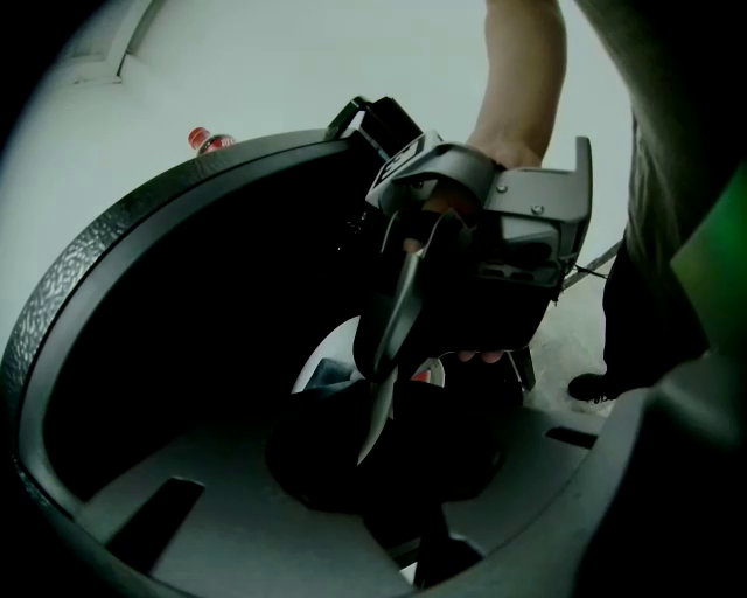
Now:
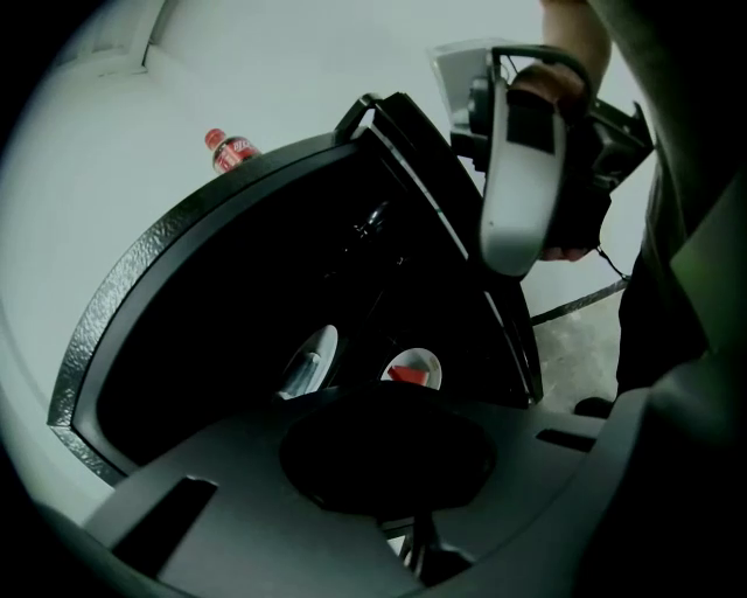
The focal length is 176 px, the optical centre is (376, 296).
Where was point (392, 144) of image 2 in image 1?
[379, 145]
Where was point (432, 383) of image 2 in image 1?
[435, 380]
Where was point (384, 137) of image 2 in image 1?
[371, 139]
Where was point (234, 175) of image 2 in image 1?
moved
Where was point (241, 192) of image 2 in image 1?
moved
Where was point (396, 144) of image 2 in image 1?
[383, 145]
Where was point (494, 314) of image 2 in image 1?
hidden
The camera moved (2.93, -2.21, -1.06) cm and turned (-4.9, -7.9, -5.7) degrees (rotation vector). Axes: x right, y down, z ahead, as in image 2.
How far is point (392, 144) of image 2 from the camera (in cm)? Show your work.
In image 1: (379, 145)
Lens distortion: too large to triangulate
Estimated depth ≈ 17.9 cm
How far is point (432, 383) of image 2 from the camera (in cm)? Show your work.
In image 1: (435, 380)
Lens distortion: too large to triangulate
Estimated depth ≈ 29.4 cm
